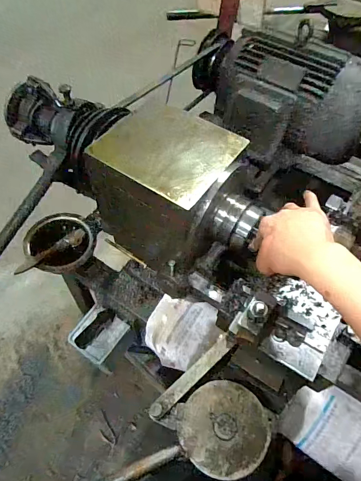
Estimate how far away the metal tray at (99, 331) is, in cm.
67.6
